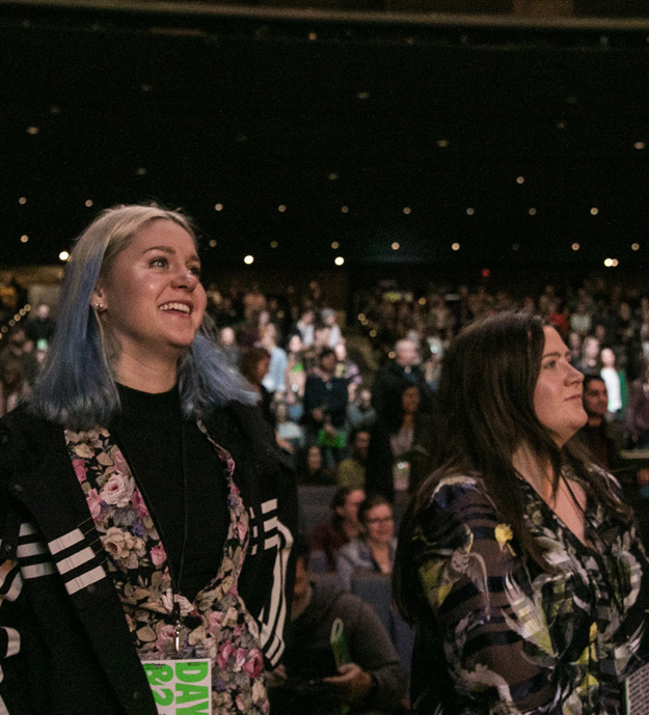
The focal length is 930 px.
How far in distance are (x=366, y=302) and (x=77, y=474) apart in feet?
49.0

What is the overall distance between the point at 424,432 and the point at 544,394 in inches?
158

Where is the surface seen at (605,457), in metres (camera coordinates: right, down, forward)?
(1.29, 0.46, 4.25)

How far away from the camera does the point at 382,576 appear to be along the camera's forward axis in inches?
130

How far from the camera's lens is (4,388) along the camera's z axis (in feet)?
26.4

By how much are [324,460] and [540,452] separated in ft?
18.1

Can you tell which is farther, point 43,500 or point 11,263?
point 11,263

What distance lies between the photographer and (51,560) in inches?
52.4

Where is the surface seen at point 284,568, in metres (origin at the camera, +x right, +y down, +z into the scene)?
(-0.07, 0.37, 1.61)

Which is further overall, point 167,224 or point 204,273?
point 204,273

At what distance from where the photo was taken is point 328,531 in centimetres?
439

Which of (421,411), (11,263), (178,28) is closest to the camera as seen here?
(421,411)

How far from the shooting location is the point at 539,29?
965 centimetres

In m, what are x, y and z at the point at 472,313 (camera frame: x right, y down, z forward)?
(2.20, -0.64, 13.69)

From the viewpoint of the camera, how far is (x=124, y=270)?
4.91 ft

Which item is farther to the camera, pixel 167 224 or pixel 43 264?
pixel 43 264

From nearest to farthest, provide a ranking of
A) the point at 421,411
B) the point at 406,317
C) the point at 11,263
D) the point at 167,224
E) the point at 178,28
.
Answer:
the point at 167,224 → the point at 421,411 → the point at 178,28 → the point at 406,317 → the point at 11,263

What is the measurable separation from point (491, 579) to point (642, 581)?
1.08 ft

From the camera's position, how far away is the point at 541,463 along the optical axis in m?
1.56

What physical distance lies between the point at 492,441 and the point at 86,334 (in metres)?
0.69

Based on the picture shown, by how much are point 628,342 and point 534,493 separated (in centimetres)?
1043

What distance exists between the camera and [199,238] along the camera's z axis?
1800 millimetres

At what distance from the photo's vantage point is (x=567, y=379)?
1549 millimetres
